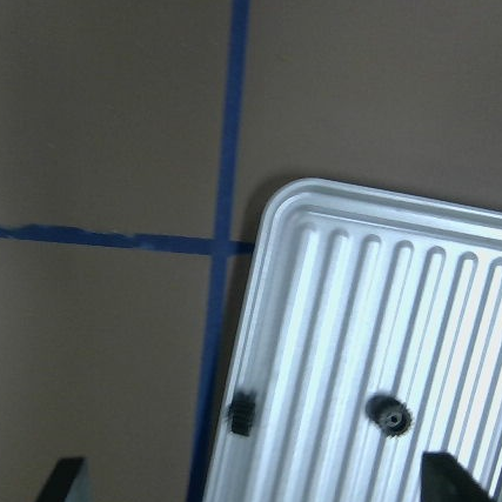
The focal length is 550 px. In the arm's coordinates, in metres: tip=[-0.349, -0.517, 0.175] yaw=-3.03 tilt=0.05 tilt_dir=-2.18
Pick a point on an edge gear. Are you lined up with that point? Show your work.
Edge gear: pixel (242, 413)
Spot straight below the gripper: (221, 343)
Gap right in the picture ≈ 0.011 m
Gap up in the picture ≈ -0.037 m
Picture right, in the arm's axes = (cos(yaw), sin(yaw)) = (cos(-3.03), sin(-3.03)) = (-0.994, -0.111)
Picture up, in the arm's axes = (-sin(yaw), cos(yaw)) = (0.111, -0.994)
Move = gap right × picture right + gap up × picture up = 0.011 × (-0.994, -0.111) + (-0.037) × (0.111, -0.994) = (-0.015, 0.036) m
Target = tip + move = (-0.349, -0.517) + (-0.015, 0.036) = (-0.364, -0.481) m
Length of the move = √((-0.015)² + 0.036²) = 0.039 m
Lined up (within 0.02 m)? 0.039 ≥ 0.02, so no
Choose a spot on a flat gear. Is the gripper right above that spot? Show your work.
Flat gear: pixel (387, 415)
Spot straight below the gripper: (221, 343)
Gap right in the picture ≈ 0.100 m
Gap up in the picture ≈ -0.045 m
Picture right, in the arm's axes = (cos(yaw), sin(yaw)) = (cos(-3.03), sin(-3.03)) = (-0.994, -0.111)
Picture up, in the arm's axes = (-sin(yaw), cos(yaw)) = (0.111, -0.994)
Move = gap right × picture right + gap up × picture up = 0.100 × (-0.994, -0.111) + (-0.045) × (0.111, -0.994) = (-0.104, 0.034) m
Target = tip + move = (-0.349, -0.517) + (-0.104, 0.034) = (-0.453, -0.483) m
Length of the move = √((-0.104)² + 0.034²) = 0.109 m
Lined up (within 0.02 m)? 0.109 ≥ 0.02, so no
